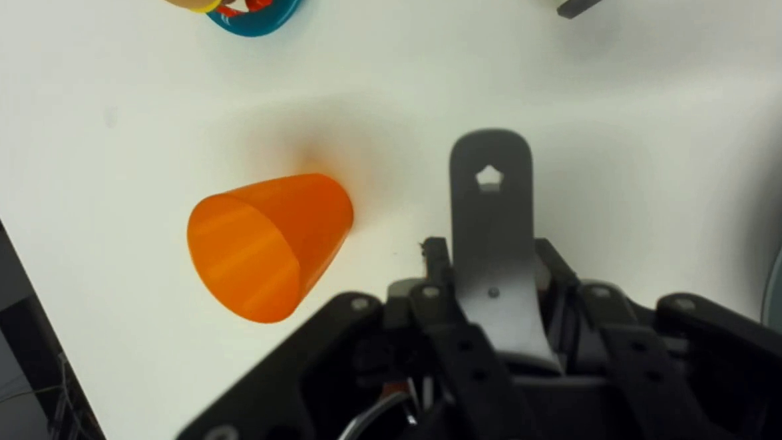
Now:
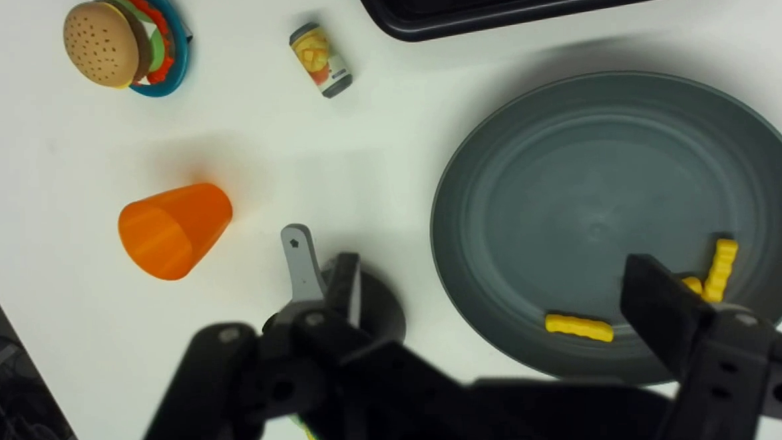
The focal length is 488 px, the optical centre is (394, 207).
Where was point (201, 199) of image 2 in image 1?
[311, 196]
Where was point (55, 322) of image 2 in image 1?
[107, 346]
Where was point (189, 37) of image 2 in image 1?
out of view
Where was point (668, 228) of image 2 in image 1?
out of view
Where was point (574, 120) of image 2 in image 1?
out of view
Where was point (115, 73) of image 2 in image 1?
out of view
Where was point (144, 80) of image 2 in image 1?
[239, 2]
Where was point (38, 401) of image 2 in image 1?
hidden
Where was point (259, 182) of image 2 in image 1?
[405, 174]
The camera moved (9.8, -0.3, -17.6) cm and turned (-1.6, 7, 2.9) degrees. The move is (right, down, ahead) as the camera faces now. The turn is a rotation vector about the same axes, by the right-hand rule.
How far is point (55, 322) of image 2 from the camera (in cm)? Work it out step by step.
Match in image 1: (107, 346)
Lens distortion: small
With the camera's turn undone = (107, 346) rotated by (1.6, -7, -2.9) degrees = (31, 359)
Parallax in y = 359 - 322 = 37 px
Pixels from centre = 359 - 207 = 152 px
Depth = (focal length * move down - pixels from centre * move ahead) / parallax = (488 * (-0.3) - 152 * (-17.6)) / 37 = (-146.4 - (-2675.2)) / 37 = 2528.8 / 37 = 68.3 cm
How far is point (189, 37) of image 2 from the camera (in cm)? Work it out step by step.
Match in image 1: out of view, so can't triangulate
Depth by eye: about 42.2 cm
